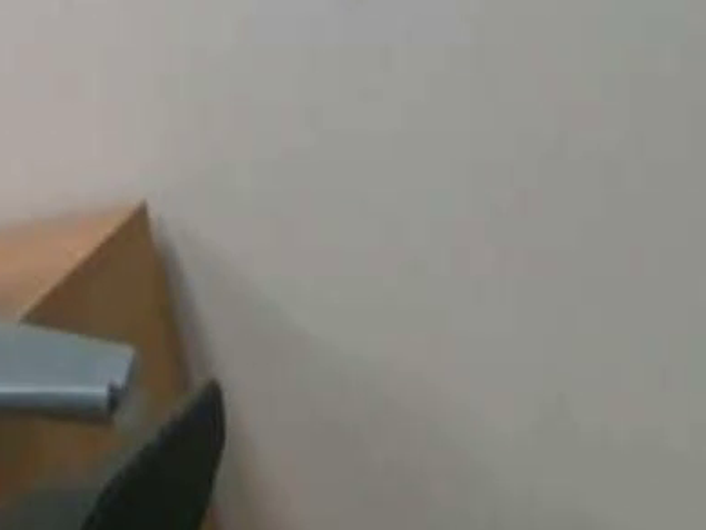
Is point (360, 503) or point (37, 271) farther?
point (360, 503)

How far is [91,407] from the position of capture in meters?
0.445

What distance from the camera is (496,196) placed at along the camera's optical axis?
2.286 feet

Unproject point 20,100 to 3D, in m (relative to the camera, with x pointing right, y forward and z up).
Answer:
(-0.246, 0.728, 0.093)

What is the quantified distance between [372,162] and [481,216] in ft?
0.301

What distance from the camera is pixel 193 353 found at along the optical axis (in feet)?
2.485

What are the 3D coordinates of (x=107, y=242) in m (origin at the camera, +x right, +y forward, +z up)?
(-0.164, 0.650, 0.011)

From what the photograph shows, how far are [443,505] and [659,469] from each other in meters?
0.190

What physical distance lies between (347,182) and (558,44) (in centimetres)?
18.3

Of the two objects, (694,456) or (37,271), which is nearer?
(37,271)

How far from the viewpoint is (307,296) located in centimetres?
73.4

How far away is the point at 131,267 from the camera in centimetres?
68.1

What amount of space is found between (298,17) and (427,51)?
9.8 centimetres

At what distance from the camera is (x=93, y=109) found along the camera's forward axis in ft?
2.369

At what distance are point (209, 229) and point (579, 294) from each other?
0.300 metres

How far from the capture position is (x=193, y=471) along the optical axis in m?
0.121

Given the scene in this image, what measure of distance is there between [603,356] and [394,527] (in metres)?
0.214

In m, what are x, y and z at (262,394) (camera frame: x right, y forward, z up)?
(-0.071, 0.758, -0.081)

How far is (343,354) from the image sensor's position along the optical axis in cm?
74.2

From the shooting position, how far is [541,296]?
710 millimetres
